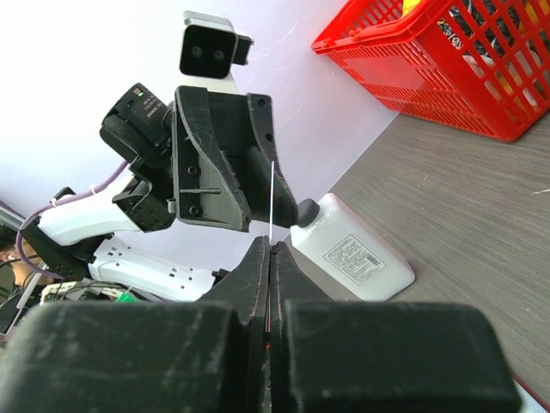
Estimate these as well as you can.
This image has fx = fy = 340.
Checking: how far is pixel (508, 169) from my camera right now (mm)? 434 millimeters
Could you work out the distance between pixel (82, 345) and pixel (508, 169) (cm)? 51.8 centimeters
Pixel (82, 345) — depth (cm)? 3.2 centimeters
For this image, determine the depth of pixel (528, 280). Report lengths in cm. 33.2 centimeters
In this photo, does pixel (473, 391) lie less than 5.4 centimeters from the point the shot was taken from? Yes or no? Yes
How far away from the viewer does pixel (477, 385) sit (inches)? 1.2 inches
